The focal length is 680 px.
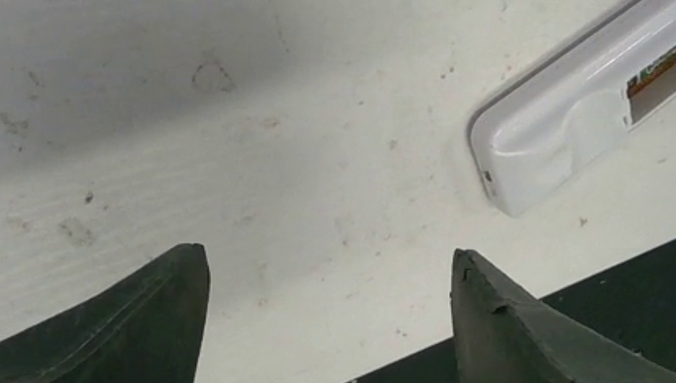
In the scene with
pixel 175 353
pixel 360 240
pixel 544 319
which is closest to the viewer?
pixel 544 319

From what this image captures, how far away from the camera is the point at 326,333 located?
0.266 m

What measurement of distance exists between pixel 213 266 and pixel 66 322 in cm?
12.7

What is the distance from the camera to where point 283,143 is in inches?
8.51

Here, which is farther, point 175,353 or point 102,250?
point 102,250

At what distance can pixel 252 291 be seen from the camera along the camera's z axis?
0.239m

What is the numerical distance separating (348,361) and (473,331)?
0.550 ft

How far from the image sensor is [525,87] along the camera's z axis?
0.246 metres

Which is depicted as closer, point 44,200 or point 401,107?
point 44,200

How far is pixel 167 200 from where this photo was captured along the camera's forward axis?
20.6cm

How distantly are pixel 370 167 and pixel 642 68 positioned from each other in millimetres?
108

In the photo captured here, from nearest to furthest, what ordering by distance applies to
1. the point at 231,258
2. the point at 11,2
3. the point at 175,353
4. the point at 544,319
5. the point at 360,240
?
the point at 544,319 < the point at 175,353 < the point at 11,2 < the point at 231,258 < the point at 360,240

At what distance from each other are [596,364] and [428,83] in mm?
160

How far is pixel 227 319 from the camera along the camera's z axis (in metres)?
0.239

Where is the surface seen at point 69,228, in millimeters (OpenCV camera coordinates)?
(-77, 11, 196)

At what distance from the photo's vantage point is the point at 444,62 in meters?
0.231

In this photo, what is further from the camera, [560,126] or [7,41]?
[560,126]

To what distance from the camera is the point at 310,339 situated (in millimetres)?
264

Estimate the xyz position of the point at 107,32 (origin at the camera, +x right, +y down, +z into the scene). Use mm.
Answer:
(-59, -41, 175)

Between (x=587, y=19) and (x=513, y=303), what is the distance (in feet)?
0.592

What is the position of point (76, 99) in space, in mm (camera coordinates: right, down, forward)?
(-69, -24, 179)

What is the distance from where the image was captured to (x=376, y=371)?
0.292 metres

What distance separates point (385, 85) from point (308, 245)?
0.062m
